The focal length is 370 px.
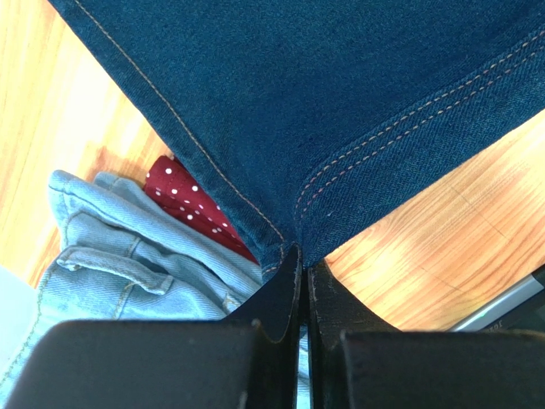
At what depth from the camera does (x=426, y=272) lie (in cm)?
21.5

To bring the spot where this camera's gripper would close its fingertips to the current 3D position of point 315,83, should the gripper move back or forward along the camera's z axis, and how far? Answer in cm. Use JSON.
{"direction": "forward", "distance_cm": 3.0}

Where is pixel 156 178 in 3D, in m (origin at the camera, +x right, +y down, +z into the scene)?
(-0.067, -0.015, 0.223)

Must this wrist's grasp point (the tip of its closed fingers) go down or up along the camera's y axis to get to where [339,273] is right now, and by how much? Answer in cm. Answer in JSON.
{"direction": "down", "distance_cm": 2.4}

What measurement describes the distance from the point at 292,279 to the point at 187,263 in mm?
124

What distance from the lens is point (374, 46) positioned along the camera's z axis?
6.57 inches

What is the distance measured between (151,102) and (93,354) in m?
0.20

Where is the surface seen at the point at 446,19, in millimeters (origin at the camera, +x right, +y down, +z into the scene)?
(76, -81, 154)

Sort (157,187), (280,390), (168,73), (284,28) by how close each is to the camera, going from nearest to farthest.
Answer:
(280,390) < (284,28) < (168,73) < (157,187)

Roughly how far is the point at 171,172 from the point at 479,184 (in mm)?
171

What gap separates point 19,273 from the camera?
0.35 metres

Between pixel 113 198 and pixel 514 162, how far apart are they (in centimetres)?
22.1

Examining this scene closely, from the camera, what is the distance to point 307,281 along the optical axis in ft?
0.35

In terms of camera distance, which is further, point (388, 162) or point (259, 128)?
point (259, 128)

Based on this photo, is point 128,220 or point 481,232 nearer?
point 481,232

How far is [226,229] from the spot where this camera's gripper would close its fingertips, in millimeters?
84

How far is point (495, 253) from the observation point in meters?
0.20

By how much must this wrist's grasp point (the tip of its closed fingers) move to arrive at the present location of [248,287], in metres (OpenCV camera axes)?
(-0.027, 0.028, 0.067)

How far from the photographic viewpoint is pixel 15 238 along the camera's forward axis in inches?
12.97

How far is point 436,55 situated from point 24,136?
275mm

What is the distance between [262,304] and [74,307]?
161 mm

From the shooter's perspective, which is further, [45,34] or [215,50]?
[45,34]

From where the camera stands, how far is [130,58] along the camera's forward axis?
0.684ft

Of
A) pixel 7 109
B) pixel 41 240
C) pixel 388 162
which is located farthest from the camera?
pixel 41 240

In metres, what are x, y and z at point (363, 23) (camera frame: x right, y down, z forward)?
(0.042, -0.083, 0.167)

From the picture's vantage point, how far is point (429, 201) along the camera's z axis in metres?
0.20

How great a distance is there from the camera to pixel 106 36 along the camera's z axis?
0.21m
